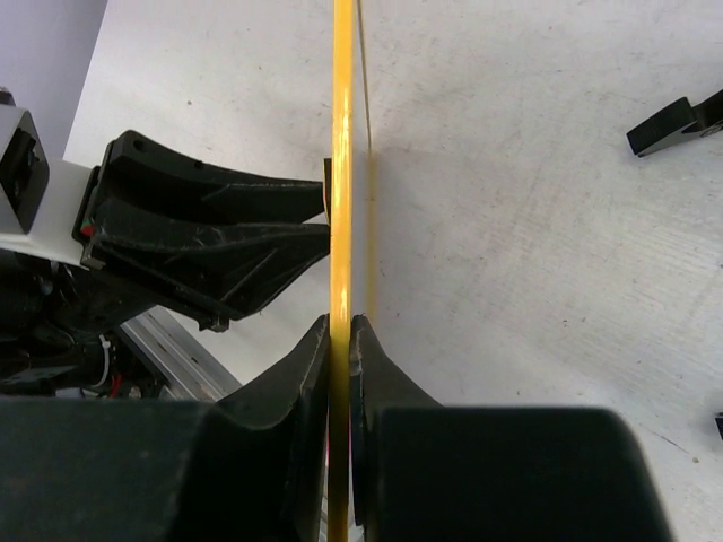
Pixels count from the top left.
the surface at x=310, y=49 depth estimate (m) = 0.379
the surface at x=625, y=342 camera distance (m) = 0.240
range offset the surface at x=558, y=387 behind the surface at x=462, y=491 (m) = 0.226
depth at the surface at x=563, y=201 (m) = 0.262
farther-by the surface at x=394, y=283 vs the surface at x=573, y=151 (m) = 0.061
